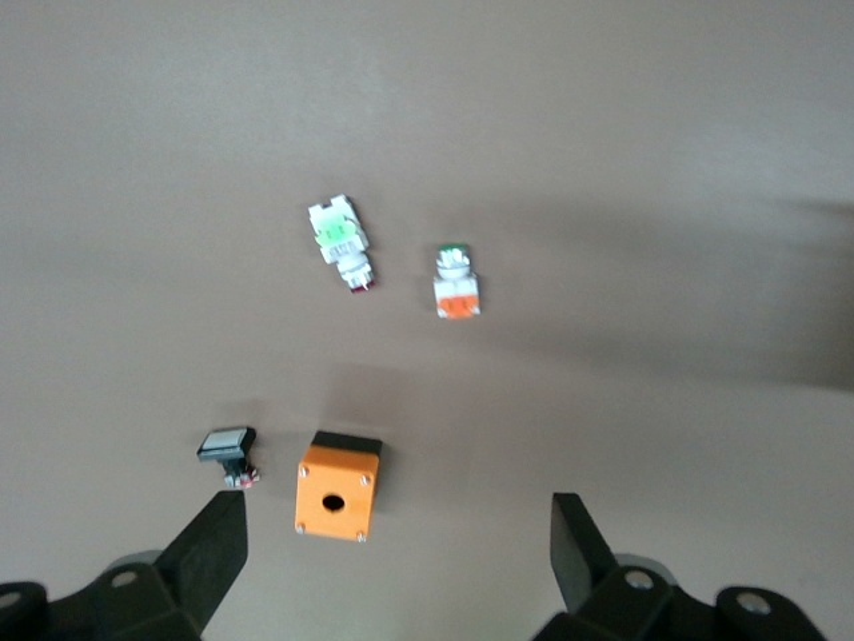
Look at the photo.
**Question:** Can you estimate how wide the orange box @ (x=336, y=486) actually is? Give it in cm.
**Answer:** 7.5 cm.

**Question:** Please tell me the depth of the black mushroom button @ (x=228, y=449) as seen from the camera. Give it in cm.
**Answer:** 51.6 cm.

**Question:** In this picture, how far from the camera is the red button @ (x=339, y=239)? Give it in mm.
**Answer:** 449 mm.

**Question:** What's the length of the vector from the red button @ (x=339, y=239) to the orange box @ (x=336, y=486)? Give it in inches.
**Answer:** 9.0 in.

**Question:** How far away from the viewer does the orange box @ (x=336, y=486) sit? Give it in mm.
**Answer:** 483 mm.

